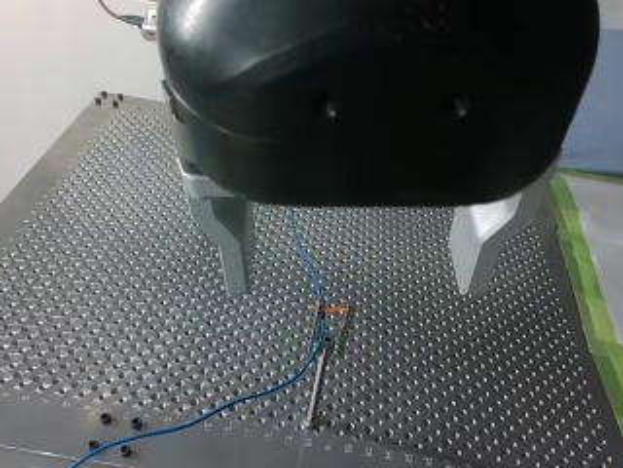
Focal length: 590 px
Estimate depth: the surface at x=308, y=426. 59.1 cm.
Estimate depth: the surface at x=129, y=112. 105.6 cm.
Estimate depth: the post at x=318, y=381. 55.8 cm.
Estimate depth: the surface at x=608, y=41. 130.8 cm.
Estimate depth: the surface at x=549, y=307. 78.4 cm.
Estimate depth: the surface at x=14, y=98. 166.3 cm.
